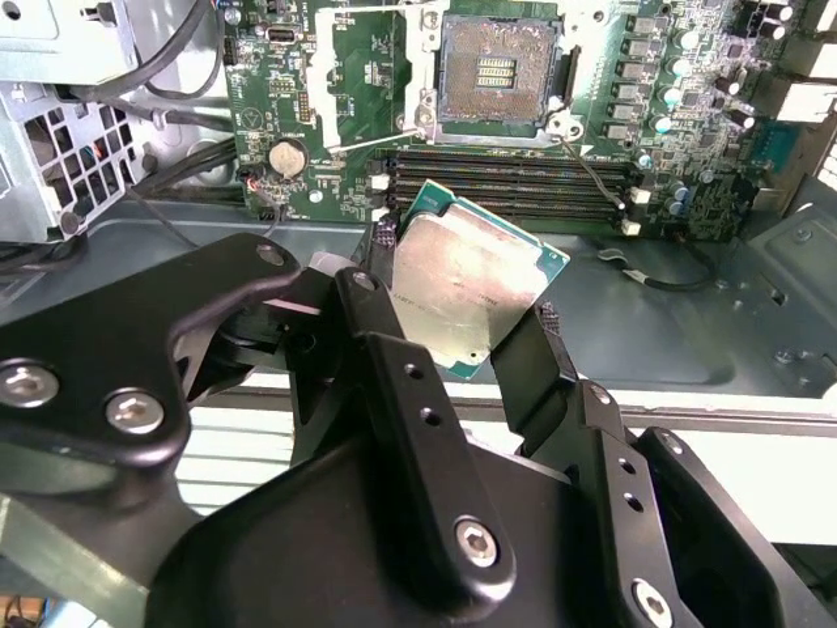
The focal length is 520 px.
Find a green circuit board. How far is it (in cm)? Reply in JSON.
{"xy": [608, 45], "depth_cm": 26.0}
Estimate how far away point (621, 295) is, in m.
0.28
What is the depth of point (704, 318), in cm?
26.2
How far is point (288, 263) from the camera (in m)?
0.11
